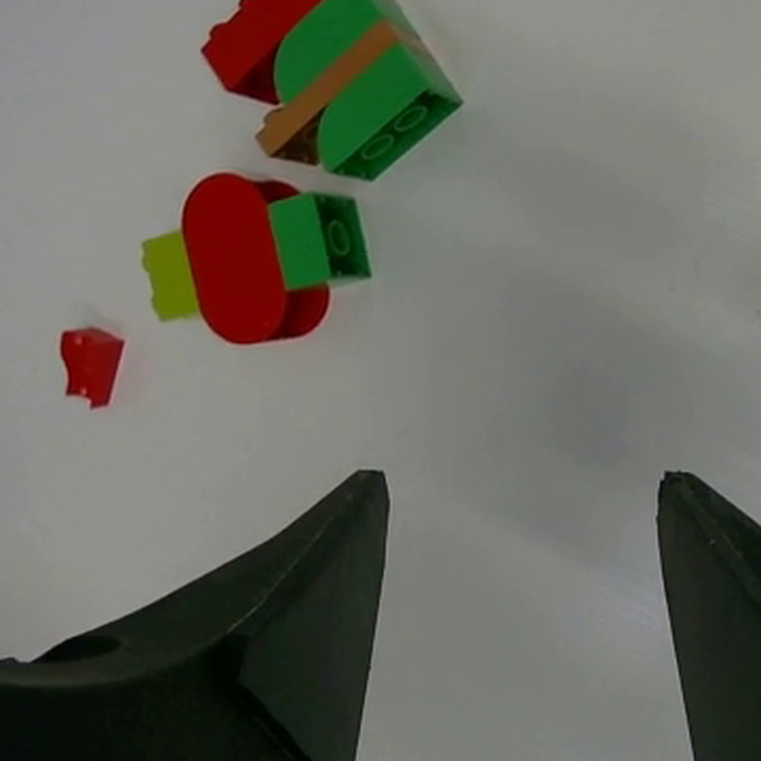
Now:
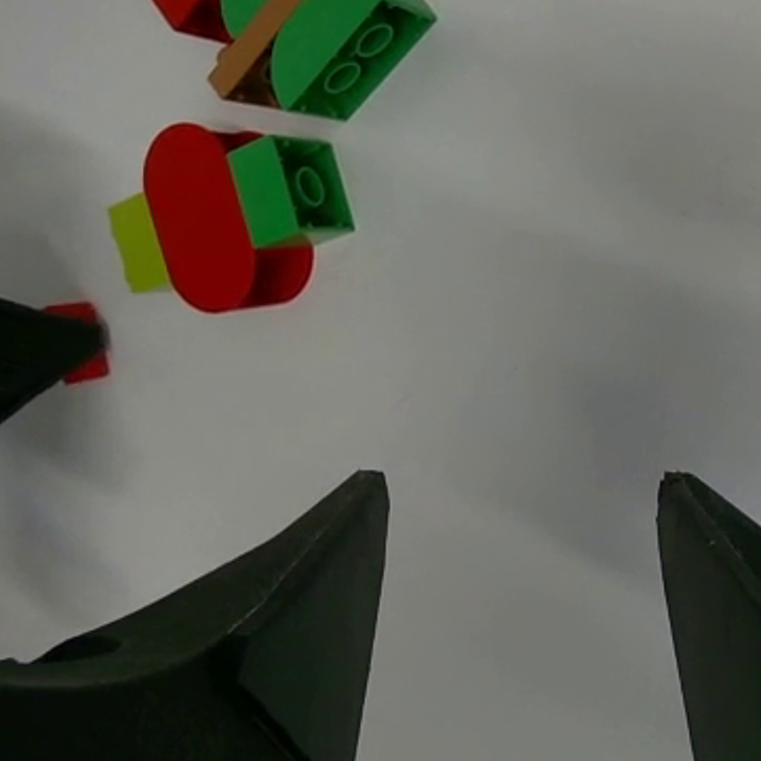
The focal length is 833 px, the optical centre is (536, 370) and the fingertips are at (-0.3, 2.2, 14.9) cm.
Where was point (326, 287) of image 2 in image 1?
[341, 325]
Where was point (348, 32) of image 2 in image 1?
[393, 113]
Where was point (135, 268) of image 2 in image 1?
[164, 298]
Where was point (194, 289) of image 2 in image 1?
[224, 322]
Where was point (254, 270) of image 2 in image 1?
[284, 309]
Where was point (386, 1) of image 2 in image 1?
[429, 89]
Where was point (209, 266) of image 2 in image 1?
[241, 302]
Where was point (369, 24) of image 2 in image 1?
[410, 106]
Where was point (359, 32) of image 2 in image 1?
[401, 113]
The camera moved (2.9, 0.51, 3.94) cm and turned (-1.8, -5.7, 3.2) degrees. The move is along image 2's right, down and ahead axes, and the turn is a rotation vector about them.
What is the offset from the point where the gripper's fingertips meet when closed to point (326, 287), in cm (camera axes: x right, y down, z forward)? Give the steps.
Match in image 1: (341, 325)
Lens distortion: small
Without the rotation = (341, 325) rotated by (1.8, 5.7, -3.2) degrees = (423, 308)
Shift in x = 423 - 326 = 97 px
Pixels from centre = 423 - 536 = -113 px
Depth = (focal length * move right - pixels from centre * move ahead) / shift = (833 * 2.9 - (-113) * 3.94) / 97 = (2415.7 - (-445.22)) / 97 = 2860.92 / 97 = 29.5 cm
Right of the camera = (x - centre x) * depth / focal length = (326 - 536) * 29.5 / 833 = -7.4 cm
Down from the camera = (y - centre y) * depth / focal length = (287 - 370) * 29.5 / 833 = -2.9 cm
Offset = (right, down, depth) - fingertips = (-7.4, -2.9, 29.5) - (-0.3, 2.2, 14.9) = (-7.1, -5.1, 14.6) cm
Between the fingers? no
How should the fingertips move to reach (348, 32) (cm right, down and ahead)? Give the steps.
Match in image 1: (393, 113)
Lens distortion: small
Without the rotation = (393, 113) rotated by (1.8, 5.7, -3.2) degrees = (461, 94)
Shift in x = 461 - 348 = 113 px
Pixels from centre = 461 - 536 = -75 px
Depth = (focal length * move right - pixels from centre * move ahead) / shift = (833 * 2.9 - (-75) * 3.94) / 113 = (2415.7 - (-295.5)) / 113 = 2711.2 / 113 = 24.0 cm
Right of the camera = (x - centre x) * depth / focal length = (348 - 536) * 24.0 / 833 = -5.4 cm
Down from the camera = (y - centre y) * depth / focal length = (32 - 370) * 24.0 / 833 = -9.7 cm
Offset = (right, down, depth) - fingertips = (-5.4, -9.7, 24.0) - (-0.3, 2.2, 14.9) = (-5.1, -11.9, 9.1) cm
Between the fingers? no
